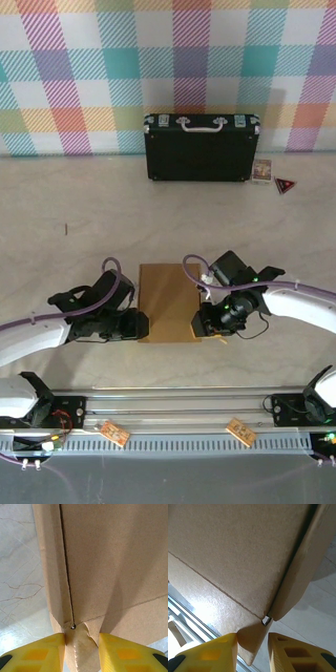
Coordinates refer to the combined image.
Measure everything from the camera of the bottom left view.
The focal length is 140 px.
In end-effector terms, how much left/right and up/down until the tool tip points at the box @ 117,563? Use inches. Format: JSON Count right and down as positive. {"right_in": 0.9, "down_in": -1.9}
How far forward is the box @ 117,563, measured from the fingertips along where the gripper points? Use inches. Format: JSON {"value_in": 0.5}
